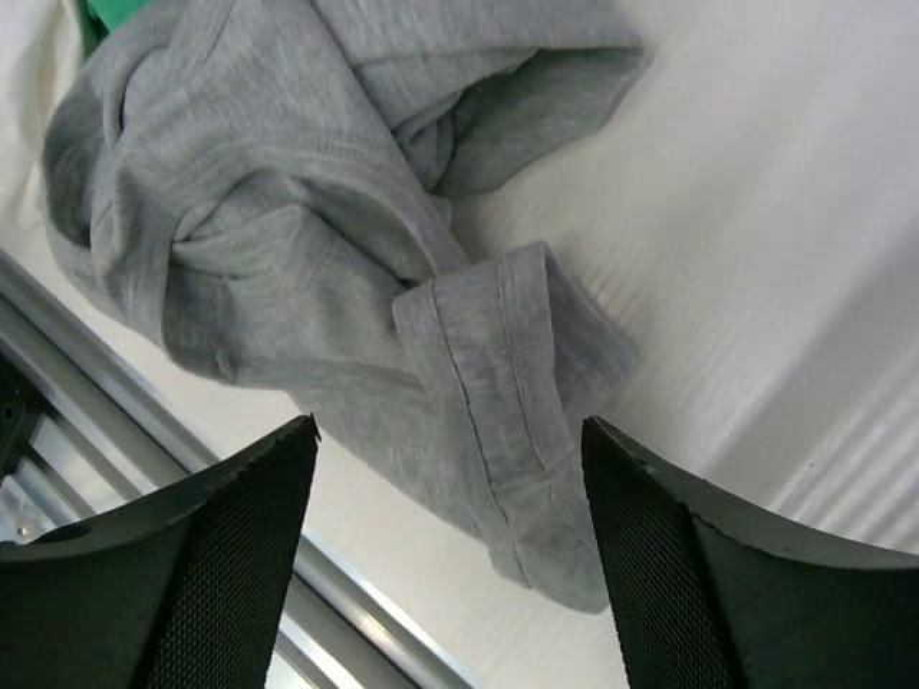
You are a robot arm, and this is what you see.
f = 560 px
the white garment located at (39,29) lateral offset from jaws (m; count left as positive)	+0.176
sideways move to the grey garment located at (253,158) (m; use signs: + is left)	+0.062
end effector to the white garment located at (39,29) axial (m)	0.179
